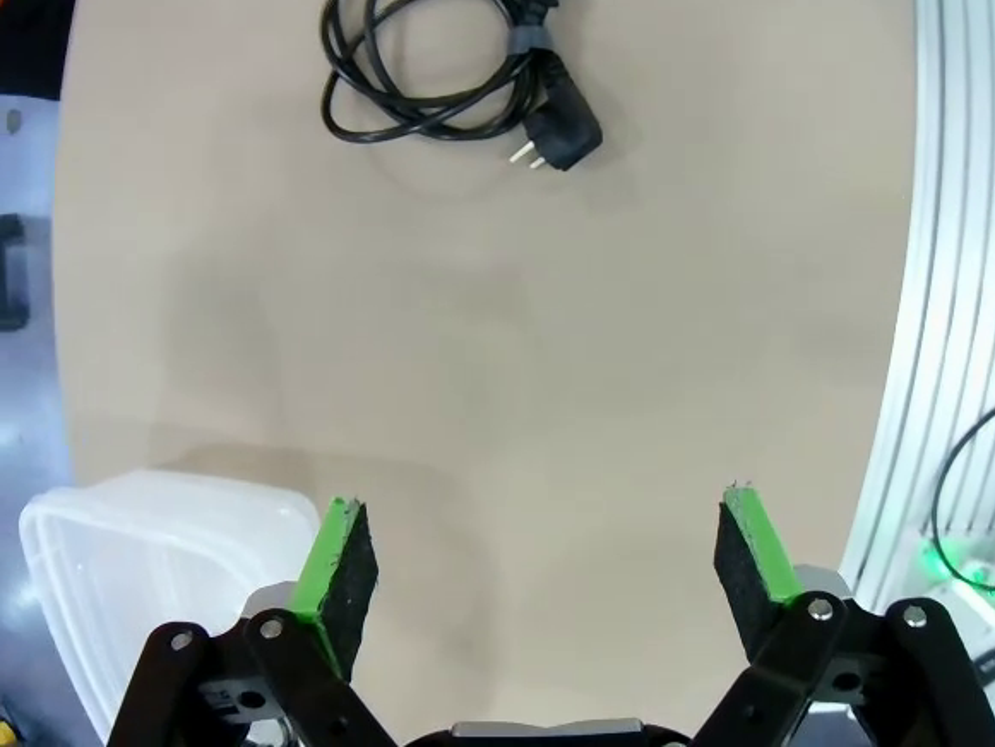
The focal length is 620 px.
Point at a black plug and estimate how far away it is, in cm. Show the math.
Position in the image: (560, 129)
Edge pixels: (536, 110), (601, 132)
Size in the image = √((601 - 536)² + (132 - 110)²) = 69 px
Real size ≈ 3.5 cm
Depth = focal length × real size / size in the image = 620 × 3.5 / 69 = 31.4 cm
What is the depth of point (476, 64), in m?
0.326
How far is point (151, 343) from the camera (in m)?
0.378
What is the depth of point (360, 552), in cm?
13.0
